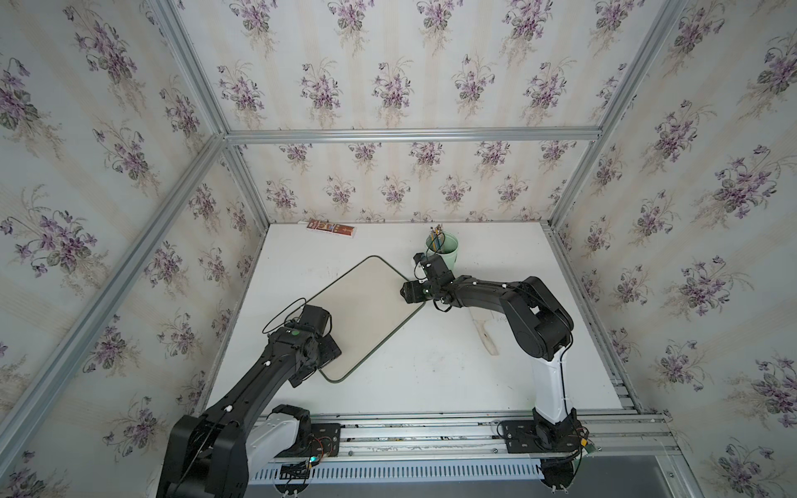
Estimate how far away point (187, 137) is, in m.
0.821
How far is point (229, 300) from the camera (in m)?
1.018
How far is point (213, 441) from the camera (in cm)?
39.5
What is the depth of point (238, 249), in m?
1.093
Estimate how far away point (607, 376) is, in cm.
85.5
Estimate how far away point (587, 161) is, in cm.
103.9
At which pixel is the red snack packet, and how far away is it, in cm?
(314, 225), 120.5 cm
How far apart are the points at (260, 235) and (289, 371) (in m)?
0.818
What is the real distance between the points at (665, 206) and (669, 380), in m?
0.447
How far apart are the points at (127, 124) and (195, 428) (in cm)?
63.5
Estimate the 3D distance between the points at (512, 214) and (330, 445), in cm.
102.8
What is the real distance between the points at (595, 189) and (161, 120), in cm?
129.7
